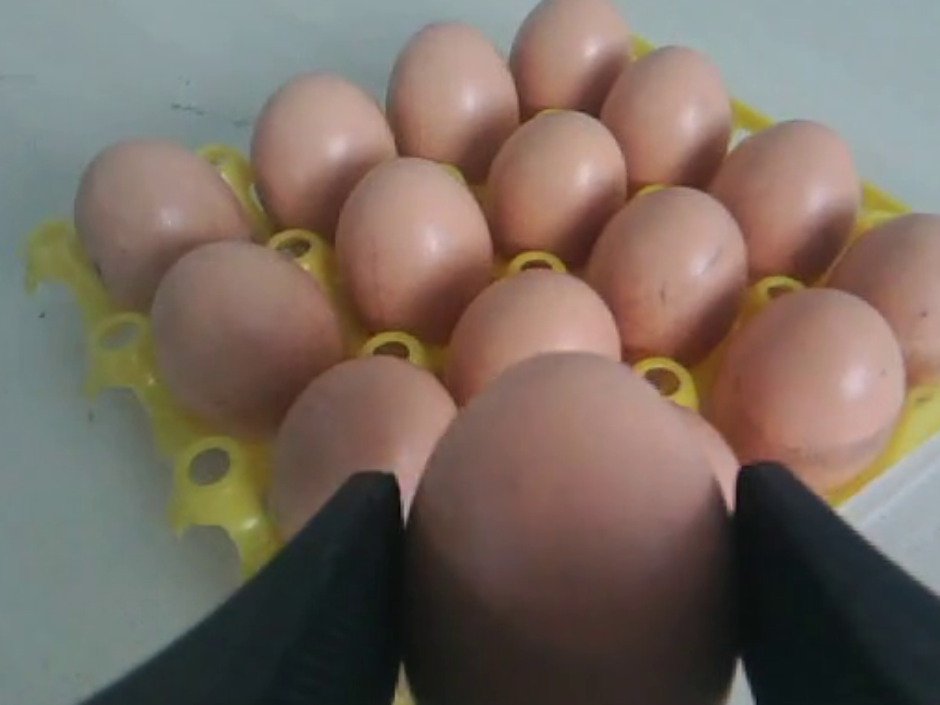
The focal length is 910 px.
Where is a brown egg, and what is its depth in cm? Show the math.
Position in the image: (570, 596)
Endpoints: (406, 557), (729, 557)
Span in pixels = 729 - 406 = 323 px
Actual span ≈ 3.6 cm
Distance = focal length × actual span / span in pixels = 910 × 3.6 / 323 = 10.1 cm
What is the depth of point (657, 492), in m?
0.100
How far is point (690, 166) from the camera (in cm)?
28.3
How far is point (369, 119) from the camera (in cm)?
26.7
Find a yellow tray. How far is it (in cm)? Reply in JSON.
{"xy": [219, 494], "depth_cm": 20.6}
